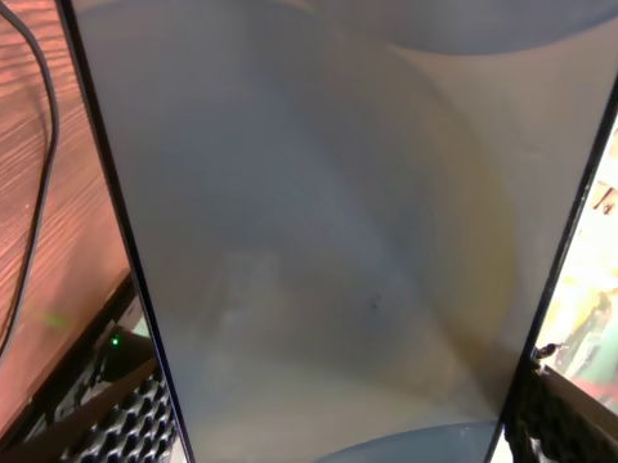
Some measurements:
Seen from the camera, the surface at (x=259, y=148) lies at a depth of 0.066m.
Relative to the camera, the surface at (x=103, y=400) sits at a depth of 0.070m.
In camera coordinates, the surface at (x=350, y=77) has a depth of 0.060m.
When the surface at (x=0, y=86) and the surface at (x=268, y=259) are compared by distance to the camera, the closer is the surface at (x=268, y=259).
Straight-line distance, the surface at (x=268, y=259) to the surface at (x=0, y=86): 0.272m.
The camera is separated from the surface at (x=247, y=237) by 0.072m.
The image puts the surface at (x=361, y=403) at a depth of 0.088m.
